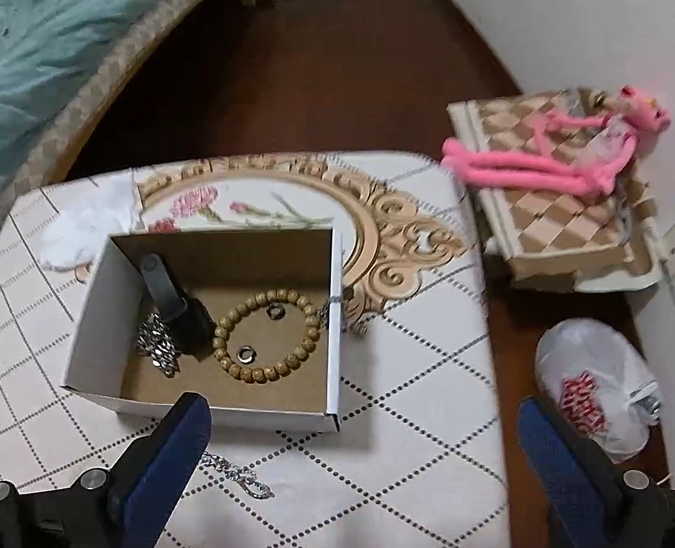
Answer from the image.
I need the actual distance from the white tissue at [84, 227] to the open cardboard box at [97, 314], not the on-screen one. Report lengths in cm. About 16.2 cm.
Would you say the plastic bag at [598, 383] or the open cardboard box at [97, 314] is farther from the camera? The plastic bag is the farther one.
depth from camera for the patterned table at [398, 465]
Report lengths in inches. It's about 9.0 in away.
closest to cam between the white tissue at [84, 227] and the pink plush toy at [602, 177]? Pretty sure it's the white tissue.
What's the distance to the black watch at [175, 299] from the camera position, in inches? It's roughly 9.7 in from the lens.
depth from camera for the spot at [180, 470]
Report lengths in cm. Close to 8.3 cm.
